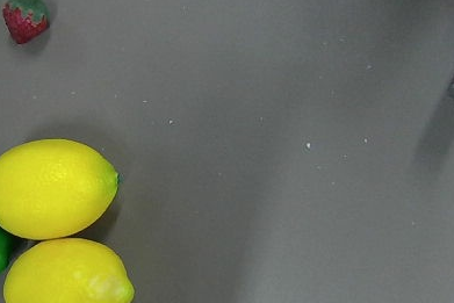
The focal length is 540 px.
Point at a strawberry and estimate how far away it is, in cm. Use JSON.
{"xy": [23, 12], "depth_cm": 37.9}
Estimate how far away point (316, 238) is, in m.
0.361
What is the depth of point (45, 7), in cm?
39.3
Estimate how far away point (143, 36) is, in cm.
39.2
